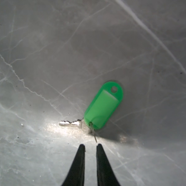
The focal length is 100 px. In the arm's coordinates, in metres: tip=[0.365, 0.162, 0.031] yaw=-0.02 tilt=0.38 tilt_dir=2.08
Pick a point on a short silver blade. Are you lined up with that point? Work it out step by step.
Short silver blade: pixel (69, 123)
Where the gripper would land: (91, 138)
Gap right in the picture: about -0.024 m
Gap up in the picture: about 0.015 m
Picture right, in the arm's axes = (cos(yaw), sin(yaw)) = (cos(-0.02), sin(-0.02)) = (1.000, -0.020)
Picture up, in the arm's axes = (-sin(yaw), cos(yaw)) = (0.020, 1.000)
Move = gap right * picture right + gap up * picture up = -0.024 * (1.000, -0.020) + 0.015 * (0.020, 1.000) = (-0.024, 0.015) m
Goal = tip + move = (0.365, 0.162) + (-0.024, 0.015) = (0.341, 0.177) m
Distance to move = sqrt((-0.024)^2 + 0.015^2) = 0.028 m
Lined up (within 0.02 m)? 0.028 >= 0.02, so no
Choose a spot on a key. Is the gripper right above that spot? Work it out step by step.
Key: pixel (103, 106)
Where the gripper would land: (91, 138)
Gap right in the picture: about 0.012 m
Gap up in the picture: about 0.035 m
Picture right, in the arm's axes = (cos(yaw), sin(yaw)) = (cos(-0.02), sin(-0.02)) = (1.000, -0.020)
Picture up, in the arm's axes = (-sin(yaw), cos(yaw)) = (0.020, 1.000)
Move = gap right * picture right + gap up * picture up = 0.012 * (1.000, -0.020) + 0.035 * (0.020, 1.000) = (0.013, 0.035) m
Goal = tip + move = (0.365, 0.162) + (0.013, 0.035) = (0.378, 0.197) m
Distance to move = sqrt(0.013^2 + 0.035^2) = 0.037 m
Lined up (within 0.02 m)? 0.037 >= 0.02, so no
